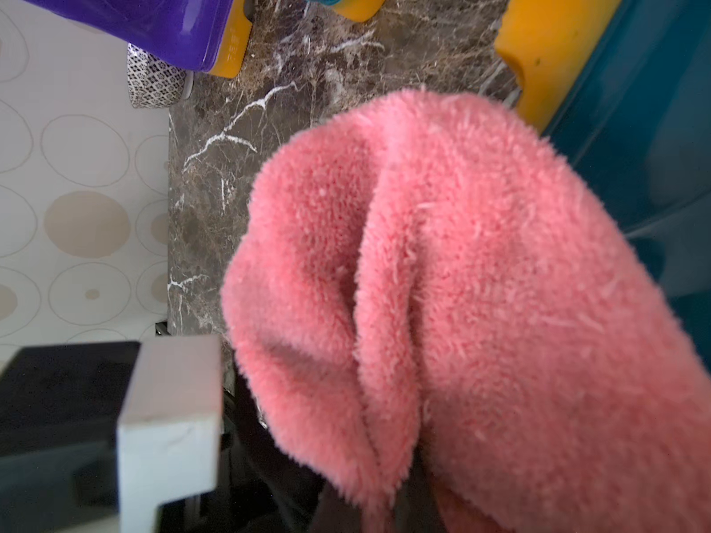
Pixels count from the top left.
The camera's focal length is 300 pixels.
**Question:** Which is further off, point [400, 73] or point [337, 36]?
**Answer:** point [337, 36]

**Question:** Looking at this photo, what's the depth of point [241, 65]?
**Answer:** ~0.355 metres

**Question:** Is the separation between point [293, 195] and the camera under 0.05 metres? Write 1 for yes and 0 for no.
**Answer:** 0

**Question:** Checking: how far is point [282, 210] from my camera right now?
**Answer:** ~0.073 metres

**Question:** Looking at this photo, what's the depth of point [477, 224]?
**Answer:** ~0.064 metres

**Question:** Give the depth of point [585, 237] relative to the camera.
**Answer:** ~0.057 metres

